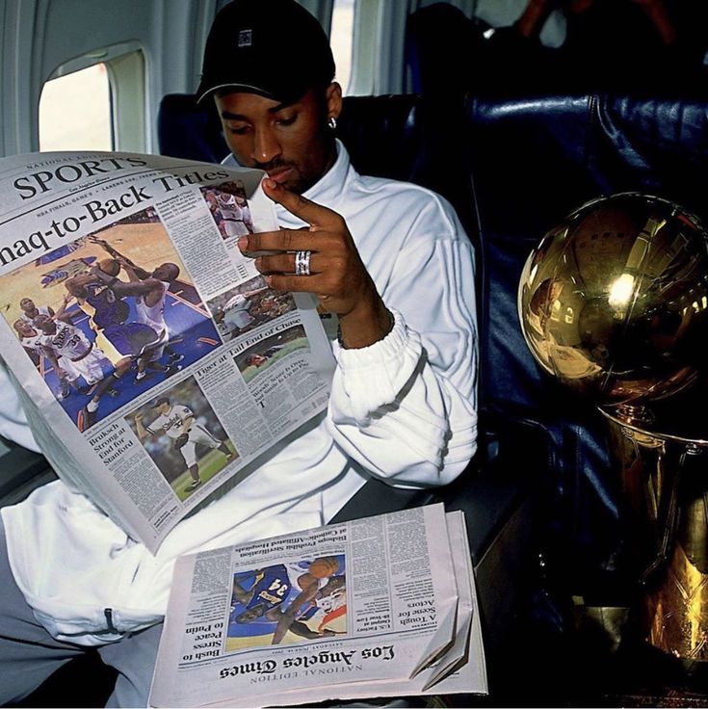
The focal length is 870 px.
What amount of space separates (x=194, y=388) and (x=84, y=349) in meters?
0.15

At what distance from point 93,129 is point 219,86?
2.76 ft

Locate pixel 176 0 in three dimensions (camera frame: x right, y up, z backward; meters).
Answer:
(-0.45, 0.89, -2.19)

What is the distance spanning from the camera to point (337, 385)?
122cm

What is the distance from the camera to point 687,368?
3.17 feet

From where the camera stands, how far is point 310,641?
0.99 meters

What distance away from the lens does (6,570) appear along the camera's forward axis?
53.5 inches

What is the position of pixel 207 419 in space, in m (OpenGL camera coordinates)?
(-0.19, -0.09, -1.16)

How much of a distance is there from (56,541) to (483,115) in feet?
3.13

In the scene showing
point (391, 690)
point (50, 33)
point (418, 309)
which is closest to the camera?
point (391, 690)

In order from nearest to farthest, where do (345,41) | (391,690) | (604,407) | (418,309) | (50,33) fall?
(391,690) → (604,407) → (418,309) → (50,33) → (345,41)

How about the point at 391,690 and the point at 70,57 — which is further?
the point at 70,57

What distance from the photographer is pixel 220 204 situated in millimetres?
1131

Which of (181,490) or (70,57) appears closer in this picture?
(181,490)

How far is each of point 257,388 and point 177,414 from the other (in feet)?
0.42

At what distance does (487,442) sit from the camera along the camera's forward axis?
150 cm

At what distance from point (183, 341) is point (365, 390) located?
0.25 m

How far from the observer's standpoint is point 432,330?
135 cm

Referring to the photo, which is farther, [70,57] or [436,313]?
[70,57]

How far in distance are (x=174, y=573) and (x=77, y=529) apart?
0.26 meters

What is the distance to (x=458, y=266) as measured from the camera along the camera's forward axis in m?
1.44

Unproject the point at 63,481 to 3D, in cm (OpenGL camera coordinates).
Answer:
(-45, -20, -134)

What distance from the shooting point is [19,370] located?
0.99 metres
